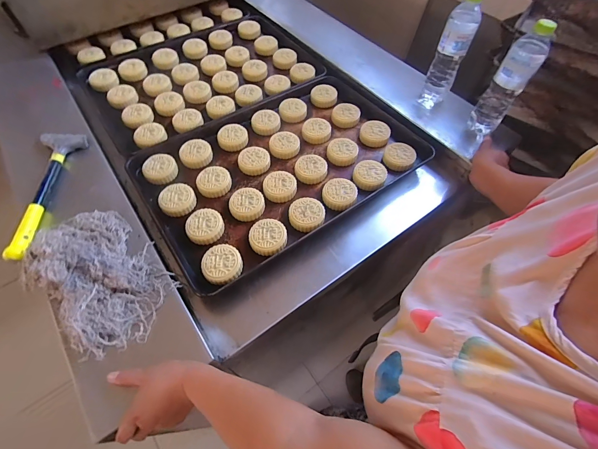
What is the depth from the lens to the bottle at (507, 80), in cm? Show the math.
Opposite edges: (551, 19), (470, 131)
Real size across the line of sight ≈ 29.4 cm
Size in pixels = √((551 - 470)² + (131 - 19)²) = 138 px
Focal length ≈ 300 px
Distance from the camera = focal length × real size / size in pixels = 300 × 29.4 / 138 = 63.9 cm
